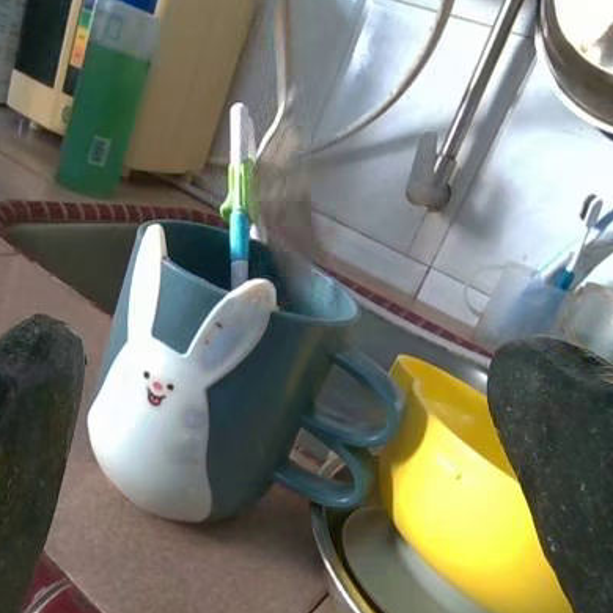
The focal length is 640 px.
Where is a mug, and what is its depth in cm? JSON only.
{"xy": [212, 373], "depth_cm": 19.7}
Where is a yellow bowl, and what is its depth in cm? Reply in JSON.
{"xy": [450, 491], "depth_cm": 20.0}
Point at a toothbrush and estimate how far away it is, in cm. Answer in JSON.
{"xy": [241, 126], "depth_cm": 25.7}
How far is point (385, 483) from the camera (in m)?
0.223
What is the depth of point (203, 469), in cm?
21.4
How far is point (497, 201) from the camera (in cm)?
63.6
